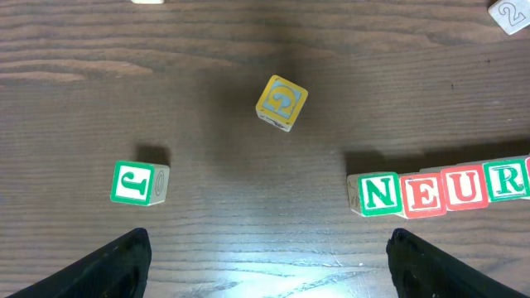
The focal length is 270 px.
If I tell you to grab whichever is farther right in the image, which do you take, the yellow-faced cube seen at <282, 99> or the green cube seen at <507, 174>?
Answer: the green cube
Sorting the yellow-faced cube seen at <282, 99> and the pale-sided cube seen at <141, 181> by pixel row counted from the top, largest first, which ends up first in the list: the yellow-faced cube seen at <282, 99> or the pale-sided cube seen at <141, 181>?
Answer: the pale-sided cube
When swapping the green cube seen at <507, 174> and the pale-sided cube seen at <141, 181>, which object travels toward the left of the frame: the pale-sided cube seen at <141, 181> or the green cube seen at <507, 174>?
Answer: the green cube
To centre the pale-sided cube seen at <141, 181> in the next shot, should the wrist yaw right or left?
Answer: left
